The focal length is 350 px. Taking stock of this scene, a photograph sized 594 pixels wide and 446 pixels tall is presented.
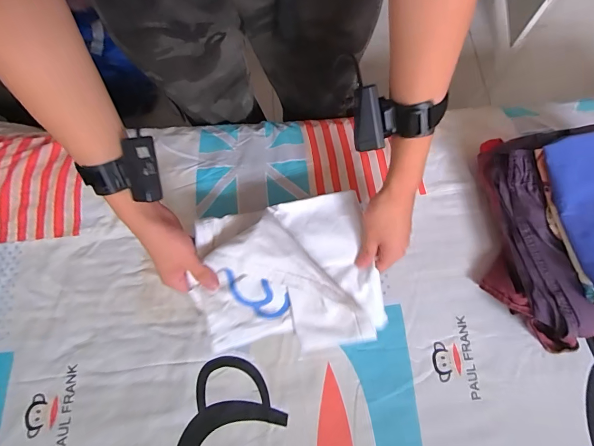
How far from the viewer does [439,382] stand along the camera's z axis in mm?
520

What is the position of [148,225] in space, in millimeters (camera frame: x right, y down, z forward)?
(-181, 3, 431)

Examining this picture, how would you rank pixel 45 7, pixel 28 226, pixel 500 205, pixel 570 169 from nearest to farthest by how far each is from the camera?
pixel 45 7
pixel 570 169
pixel 500 205
pixel 28 226

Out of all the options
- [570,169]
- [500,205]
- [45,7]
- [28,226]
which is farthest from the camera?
[28,226]

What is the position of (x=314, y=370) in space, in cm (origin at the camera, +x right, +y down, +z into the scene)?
(2.6, 21.8, 52.3)

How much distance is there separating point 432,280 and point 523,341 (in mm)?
158

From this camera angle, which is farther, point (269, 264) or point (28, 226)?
point (28, 226)

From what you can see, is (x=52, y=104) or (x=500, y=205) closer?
(x=52, y=104)

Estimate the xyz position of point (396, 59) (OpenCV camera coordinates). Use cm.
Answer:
(10.2, -16.8, 36.3)

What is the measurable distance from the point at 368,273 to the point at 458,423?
0.807 ft

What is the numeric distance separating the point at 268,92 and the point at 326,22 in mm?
765

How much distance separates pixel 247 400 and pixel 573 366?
485 mm

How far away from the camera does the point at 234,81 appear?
0.640 metres

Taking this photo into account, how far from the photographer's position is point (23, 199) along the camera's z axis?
0.594 metres

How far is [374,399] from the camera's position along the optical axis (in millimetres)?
510

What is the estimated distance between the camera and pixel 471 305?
0.551 meters

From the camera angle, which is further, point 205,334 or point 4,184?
point 4,184

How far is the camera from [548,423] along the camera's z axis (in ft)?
1.635

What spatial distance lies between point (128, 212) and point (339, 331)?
1.039ft

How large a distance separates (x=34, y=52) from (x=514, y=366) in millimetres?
703

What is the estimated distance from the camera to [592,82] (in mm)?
1282

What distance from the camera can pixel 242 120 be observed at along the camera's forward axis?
2.306 ft

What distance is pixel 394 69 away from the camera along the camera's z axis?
0.370m
